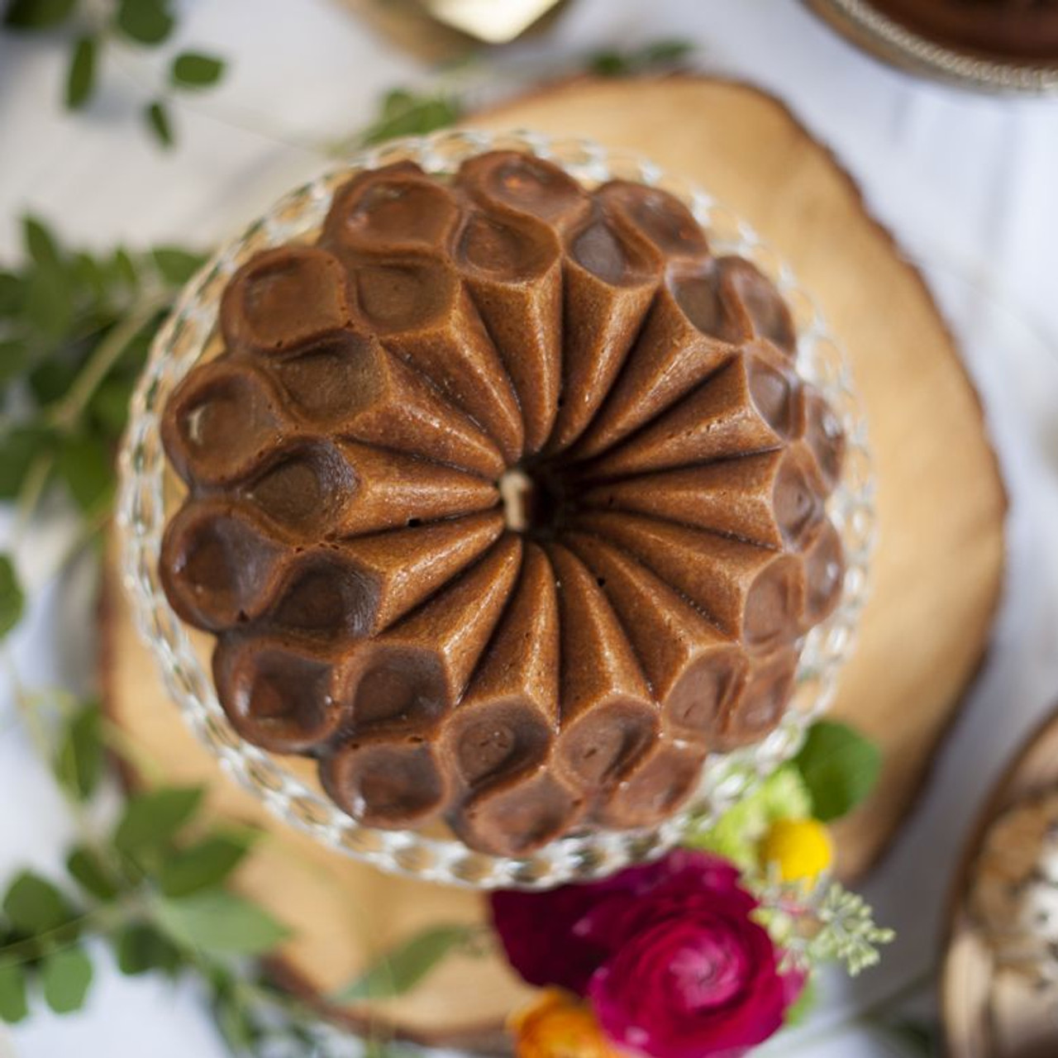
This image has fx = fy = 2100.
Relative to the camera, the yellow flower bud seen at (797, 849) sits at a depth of 81.8 centimeters.
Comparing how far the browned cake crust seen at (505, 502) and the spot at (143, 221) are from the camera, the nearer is the browned cake crust seen at (505, 502).
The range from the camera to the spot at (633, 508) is 71.3 centimeters.
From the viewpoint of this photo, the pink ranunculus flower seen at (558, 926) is 80.9 centimeters away.
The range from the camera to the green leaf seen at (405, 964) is 87.7 centimeters.
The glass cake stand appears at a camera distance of 76.6 centimeters.
